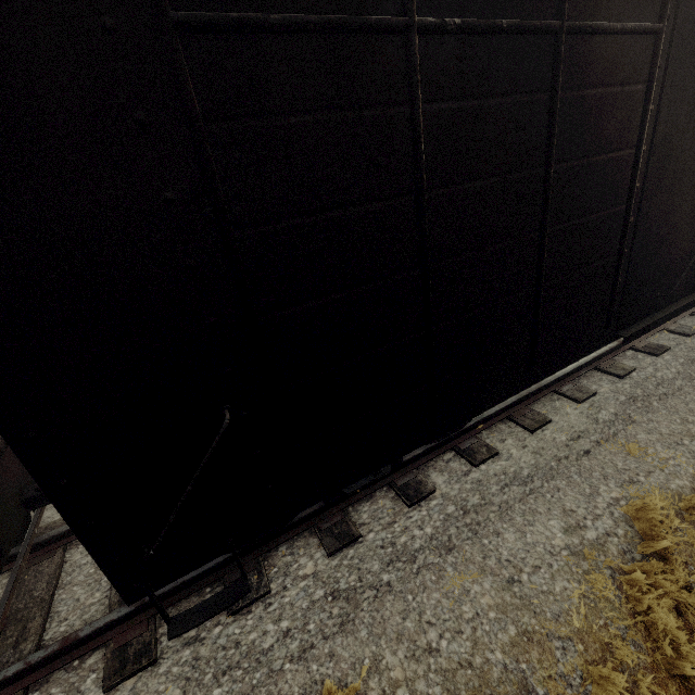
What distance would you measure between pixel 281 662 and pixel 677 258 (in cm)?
628

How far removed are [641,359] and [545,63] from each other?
5356 mm

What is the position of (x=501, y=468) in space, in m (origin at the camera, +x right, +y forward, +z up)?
(1.91, 4.31, -1.50)

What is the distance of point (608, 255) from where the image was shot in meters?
3.72

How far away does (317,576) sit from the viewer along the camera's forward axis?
136 inches

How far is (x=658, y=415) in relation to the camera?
4.89 meters

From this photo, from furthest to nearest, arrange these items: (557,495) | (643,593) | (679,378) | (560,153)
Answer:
(679,378)
(557,495)
(643,593)
(560,153)

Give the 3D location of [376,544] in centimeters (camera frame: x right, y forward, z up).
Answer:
(30, 368, -208)

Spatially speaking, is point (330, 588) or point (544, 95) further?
point (330, 588)

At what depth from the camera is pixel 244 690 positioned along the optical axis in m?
2.86

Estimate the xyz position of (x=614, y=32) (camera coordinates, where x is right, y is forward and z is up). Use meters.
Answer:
(2.08, 2.71, 2.46)

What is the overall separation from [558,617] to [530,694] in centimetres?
64

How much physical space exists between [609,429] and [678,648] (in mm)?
2477

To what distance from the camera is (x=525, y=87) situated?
8.29 ft

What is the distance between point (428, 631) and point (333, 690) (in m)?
0.92

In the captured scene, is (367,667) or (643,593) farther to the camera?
(643,593)

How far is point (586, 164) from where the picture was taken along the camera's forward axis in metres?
3.10

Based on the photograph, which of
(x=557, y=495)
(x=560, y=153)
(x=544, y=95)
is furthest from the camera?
(x=557, y=495)

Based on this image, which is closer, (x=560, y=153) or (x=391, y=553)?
(x=560, y=153)

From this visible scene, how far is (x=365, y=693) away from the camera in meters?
2.73

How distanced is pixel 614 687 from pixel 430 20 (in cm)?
481

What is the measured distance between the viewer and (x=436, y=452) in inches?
181

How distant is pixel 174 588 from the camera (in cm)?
337
